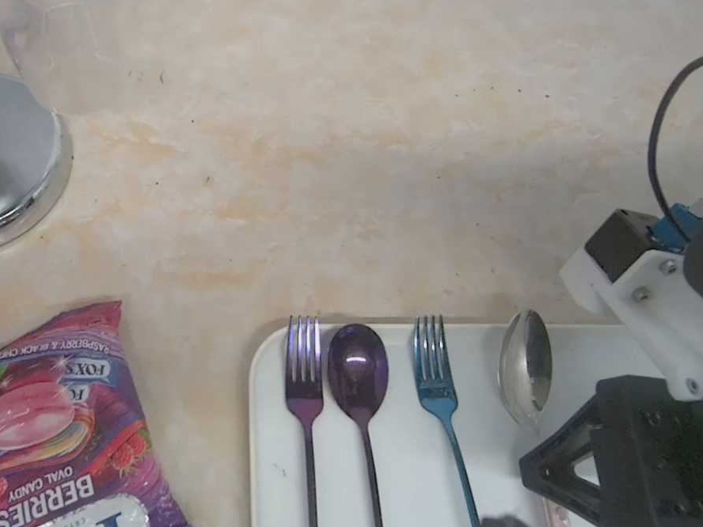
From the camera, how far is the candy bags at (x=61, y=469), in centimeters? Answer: 26.4 cm
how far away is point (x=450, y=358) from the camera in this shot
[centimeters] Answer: 37.8 cm
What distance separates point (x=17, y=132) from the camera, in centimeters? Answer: 34.6 cm
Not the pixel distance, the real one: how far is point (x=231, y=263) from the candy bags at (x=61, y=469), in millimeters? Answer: 165 mm
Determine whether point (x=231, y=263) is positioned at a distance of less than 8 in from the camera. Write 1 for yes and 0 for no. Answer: 0
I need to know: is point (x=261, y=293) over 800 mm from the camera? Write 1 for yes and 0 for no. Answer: 0
